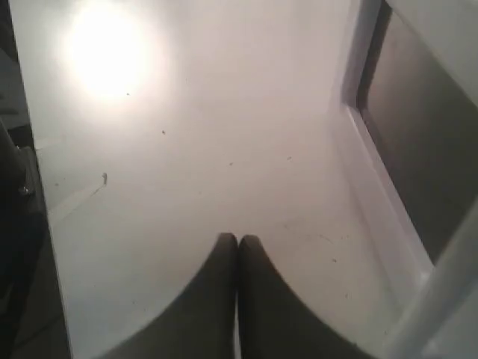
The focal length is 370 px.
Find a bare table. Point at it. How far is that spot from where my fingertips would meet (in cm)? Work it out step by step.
Where the fingertips would meet: at (242, 267), depth ~ 12.0 cm
Bare table: at (187, 149), depth ~ 49.3 cm
Forward = object depth - fingertip depth = 49.3 - 12.0 = 37.3 cm
Right of the fingertips ~ -7.0 cm
Down from the fingertips ~ -5.3 cm
Distance = sqrt(forward**2 + right**2 + down**2) = sqrt(37.3**2 + (-7.0)**2 + (-5.3)**2) = 38.3 cm
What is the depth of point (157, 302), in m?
0.344
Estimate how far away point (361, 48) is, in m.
0.430
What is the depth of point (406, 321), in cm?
32.7
